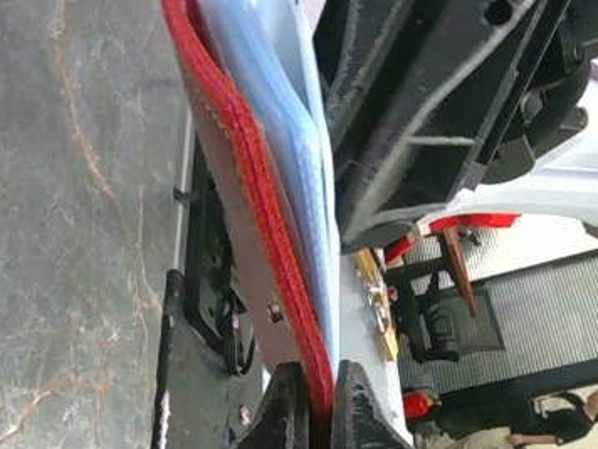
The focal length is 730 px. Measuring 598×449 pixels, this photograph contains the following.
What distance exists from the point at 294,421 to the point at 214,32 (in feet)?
0.201

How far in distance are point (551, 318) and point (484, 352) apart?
0.579 metres

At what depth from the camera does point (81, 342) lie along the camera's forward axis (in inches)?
11.86

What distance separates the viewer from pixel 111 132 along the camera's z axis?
38.3cm

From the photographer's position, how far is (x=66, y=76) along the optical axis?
357 mm

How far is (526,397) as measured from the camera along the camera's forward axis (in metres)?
4.213

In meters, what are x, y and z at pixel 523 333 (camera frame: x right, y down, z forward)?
(1.396, 0.682, 4.422)

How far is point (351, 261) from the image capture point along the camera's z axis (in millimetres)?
882

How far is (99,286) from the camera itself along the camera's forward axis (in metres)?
0.328

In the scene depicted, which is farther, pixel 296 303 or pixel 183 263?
pixel 183 263

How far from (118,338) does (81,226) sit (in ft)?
0.174

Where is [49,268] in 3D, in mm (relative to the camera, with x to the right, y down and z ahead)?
(-100, 18, 295)

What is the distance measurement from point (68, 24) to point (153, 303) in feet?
0.474

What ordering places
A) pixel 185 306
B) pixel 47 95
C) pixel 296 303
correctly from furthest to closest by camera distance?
pixel 185 306, pixel 47 95, pixel 296 303

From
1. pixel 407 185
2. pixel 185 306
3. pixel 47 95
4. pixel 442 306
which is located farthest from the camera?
pixel 442 306

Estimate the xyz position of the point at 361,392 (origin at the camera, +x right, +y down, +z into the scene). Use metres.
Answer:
(0.011, 0.028, 0.119)

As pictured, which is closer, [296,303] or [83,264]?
[296,303]

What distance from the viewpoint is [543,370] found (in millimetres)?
4290

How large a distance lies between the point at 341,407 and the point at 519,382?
4453mm

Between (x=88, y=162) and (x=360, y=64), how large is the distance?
20.0 centimetres

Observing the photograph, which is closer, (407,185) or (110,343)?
(407,185)

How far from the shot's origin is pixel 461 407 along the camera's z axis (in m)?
4.240

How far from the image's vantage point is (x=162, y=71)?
0.478 meters
